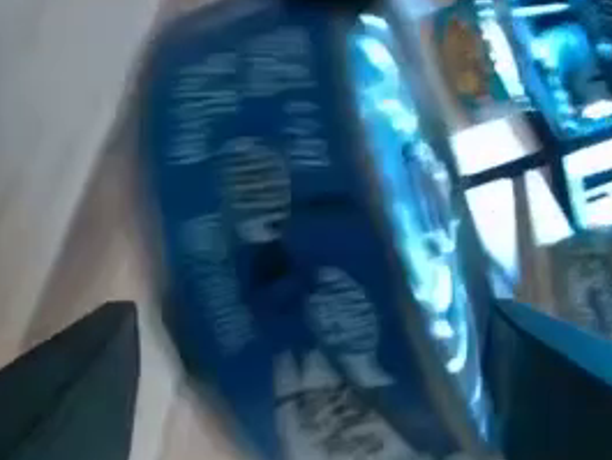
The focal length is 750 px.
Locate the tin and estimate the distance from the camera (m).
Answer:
(303, 257), 0.089 m

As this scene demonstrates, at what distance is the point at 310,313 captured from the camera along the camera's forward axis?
9.0 centimetres

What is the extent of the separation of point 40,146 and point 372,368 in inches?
4.24

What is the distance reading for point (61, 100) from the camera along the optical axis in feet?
0.581

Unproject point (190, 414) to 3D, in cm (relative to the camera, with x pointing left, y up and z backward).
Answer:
(2.9, -4.6, -18.7)

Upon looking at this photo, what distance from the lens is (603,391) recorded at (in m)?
0.079

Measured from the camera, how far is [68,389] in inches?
2.93

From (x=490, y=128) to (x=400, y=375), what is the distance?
1.531 ft

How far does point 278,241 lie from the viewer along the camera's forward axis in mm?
89

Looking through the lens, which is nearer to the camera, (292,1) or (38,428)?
(38,428)

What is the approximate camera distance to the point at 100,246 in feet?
0.576

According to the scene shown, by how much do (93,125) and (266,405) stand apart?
11.3 centimetres

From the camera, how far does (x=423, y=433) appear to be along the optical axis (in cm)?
9.6

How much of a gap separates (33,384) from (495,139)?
49.1cm

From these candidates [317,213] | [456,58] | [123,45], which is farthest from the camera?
[456,58]

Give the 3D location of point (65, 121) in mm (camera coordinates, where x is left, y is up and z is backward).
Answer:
(58, 26, -177)

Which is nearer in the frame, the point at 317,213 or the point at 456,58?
the point at 317,213

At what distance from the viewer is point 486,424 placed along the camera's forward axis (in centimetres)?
10.1
